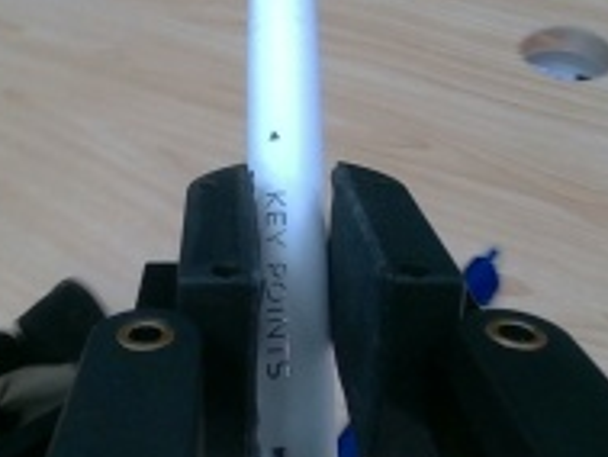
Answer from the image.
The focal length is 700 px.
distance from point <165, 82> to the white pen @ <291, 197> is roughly 0.313 m
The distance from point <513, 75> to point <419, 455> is 0.341 m.
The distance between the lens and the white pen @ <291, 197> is 0.107 m.
